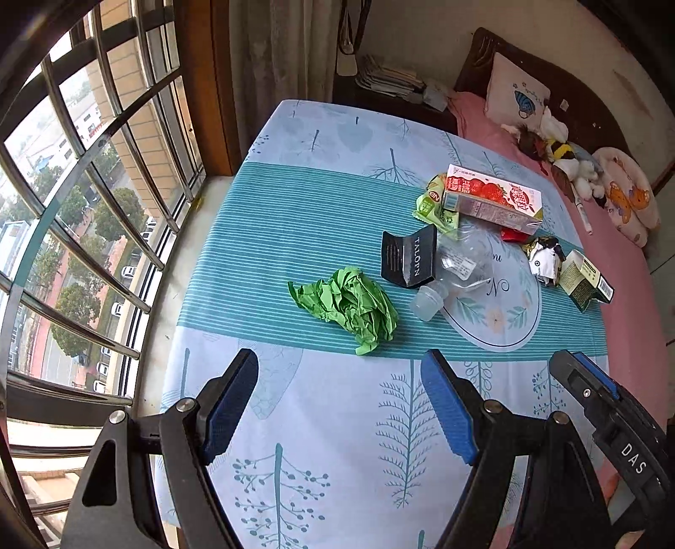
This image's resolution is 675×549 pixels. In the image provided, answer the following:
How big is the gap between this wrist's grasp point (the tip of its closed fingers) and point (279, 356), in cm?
10.3

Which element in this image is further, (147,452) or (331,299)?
(331,299)

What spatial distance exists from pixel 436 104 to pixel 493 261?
90.3 cm

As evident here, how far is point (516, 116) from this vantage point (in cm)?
74.6

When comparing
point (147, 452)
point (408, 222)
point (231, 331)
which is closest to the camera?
point (147, 452)

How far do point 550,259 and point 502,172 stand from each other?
235mm

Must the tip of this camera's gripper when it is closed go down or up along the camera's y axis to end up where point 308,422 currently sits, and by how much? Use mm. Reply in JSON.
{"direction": "down", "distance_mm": 80}

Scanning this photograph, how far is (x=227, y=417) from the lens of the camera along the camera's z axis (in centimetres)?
7.8

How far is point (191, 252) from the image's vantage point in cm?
62.0

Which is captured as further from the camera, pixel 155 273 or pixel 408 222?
pixel 155 273

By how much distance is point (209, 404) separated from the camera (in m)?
0.073

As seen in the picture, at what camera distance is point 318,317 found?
223 millimetres

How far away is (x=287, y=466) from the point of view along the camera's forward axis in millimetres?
177

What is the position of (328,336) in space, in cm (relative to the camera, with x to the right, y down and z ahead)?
(-0.7, 4.5, 23.0)

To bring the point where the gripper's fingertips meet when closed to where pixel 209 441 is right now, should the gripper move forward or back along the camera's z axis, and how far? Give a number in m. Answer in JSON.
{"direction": "back", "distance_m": 0.069}

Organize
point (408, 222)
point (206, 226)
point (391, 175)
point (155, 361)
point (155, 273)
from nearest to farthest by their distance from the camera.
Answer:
point (408, 222) < point (391, 175) < point (155, 361) < point (155, 273) < point (206, 226)

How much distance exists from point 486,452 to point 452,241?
0.907 ft

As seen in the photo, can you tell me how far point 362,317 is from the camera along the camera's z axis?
0.203 m

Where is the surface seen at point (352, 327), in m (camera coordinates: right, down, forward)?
(0.013, 0.033, 0.201)

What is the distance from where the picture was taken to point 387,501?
170 mm

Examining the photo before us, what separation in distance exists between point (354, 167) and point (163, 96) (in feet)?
1.750

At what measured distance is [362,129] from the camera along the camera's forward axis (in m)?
0.376

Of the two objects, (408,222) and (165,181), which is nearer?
(408,222)

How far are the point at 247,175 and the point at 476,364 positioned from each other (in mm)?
350

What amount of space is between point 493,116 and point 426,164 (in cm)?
88.2

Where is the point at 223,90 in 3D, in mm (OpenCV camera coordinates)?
(-293, -508, 485)

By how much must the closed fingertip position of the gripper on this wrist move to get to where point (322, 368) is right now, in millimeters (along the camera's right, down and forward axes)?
(-11, 37, 88)
